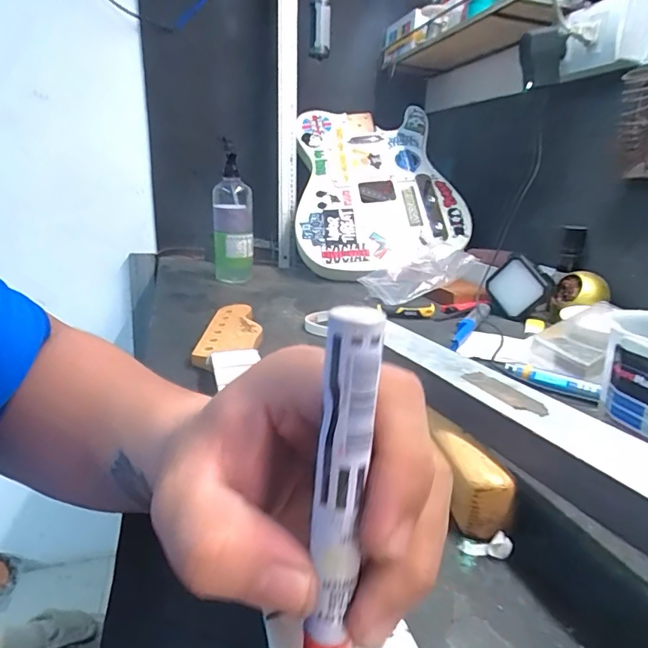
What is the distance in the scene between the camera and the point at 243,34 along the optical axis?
0.961 meters

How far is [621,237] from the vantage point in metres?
0.621

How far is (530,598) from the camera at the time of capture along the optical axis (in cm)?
22.8

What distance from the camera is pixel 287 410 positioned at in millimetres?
150

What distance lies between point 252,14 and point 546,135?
2.040 feet

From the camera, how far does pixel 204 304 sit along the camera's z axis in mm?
717

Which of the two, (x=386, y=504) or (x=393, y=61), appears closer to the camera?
(x=386, y=504)

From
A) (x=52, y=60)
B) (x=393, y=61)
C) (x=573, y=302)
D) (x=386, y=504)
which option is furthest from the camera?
(x=393, y=61)

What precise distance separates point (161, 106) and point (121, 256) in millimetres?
326

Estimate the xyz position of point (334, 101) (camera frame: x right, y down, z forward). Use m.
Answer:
(0.024, -0.533, 1.108)

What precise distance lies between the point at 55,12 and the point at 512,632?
1.061 metres

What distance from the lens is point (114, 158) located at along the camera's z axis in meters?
0.921

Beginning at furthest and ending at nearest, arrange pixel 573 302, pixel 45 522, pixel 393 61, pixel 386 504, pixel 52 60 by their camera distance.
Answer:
pixel 45 522, pixel 393 61, pixel 52 60, pixel 573 302, pixel 386 504

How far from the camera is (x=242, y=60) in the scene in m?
0.985

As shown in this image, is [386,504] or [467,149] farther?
[467,149]

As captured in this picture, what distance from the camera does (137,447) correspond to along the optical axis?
0.770 feet

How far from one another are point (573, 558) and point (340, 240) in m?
0.669

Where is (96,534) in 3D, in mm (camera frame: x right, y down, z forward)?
(-550, 510, 1120)

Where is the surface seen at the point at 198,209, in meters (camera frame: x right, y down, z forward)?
(-0.275, -0.252, 1.017)

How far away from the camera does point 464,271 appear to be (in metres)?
0.756

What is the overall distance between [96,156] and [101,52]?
18.4 centimetres

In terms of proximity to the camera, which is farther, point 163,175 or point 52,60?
point 163,175

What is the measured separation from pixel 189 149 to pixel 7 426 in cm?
81.1
